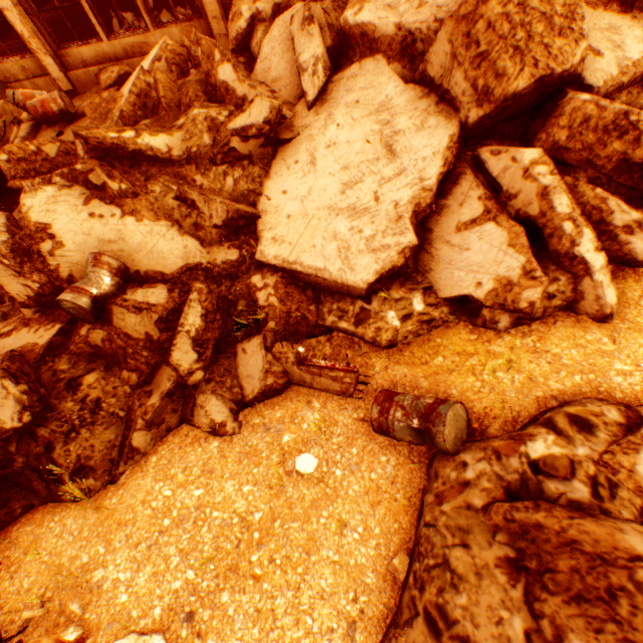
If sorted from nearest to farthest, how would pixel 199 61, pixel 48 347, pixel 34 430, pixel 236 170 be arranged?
pixel 34 430 → pixel 48 347 → pixel 236 170 → pixel 199 61

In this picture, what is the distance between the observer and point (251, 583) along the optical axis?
10.5ft

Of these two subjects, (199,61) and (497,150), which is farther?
(199,61)

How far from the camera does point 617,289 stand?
3760mm

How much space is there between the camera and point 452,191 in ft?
14.6

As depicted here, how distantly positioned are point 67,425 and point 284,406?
2711 mm

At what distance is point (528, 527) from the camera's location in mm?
2439

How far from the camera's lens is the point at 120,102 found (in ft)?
22.5

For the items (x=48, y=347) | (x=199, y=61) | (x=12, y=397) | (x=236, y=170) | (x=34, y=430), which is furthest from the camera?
(x=199, y=61)

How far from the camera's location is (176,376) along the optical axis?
4.31 meters

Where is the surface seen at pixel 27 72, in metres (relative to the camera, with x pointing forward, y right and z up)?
(9.33, -8.53, 7.21)

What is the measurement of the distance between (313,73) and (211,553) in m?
6.86

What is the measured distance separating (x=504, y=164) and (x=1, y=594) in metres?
7.62

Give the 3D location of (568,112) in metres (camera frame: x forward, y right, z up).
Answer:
(3.92, 3.01, 2.55)

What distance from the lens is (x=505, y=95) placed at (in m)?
3.92

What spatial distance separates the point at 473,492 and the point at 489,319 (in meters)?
2.01

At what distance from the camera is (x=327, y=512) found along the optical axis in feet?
11.7

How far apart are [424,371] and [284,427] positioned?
195cm

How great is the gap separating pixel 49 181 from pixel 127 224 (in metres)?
1.56

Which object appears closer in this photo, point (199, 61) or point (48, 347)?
point (48, 347)

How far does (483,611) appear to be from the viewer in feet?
7.68

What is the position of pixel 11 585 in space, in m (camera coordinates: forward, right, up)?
(3.55, -3.42, -2.91)

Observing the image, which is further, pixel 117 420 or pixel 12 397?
pixel 117 420
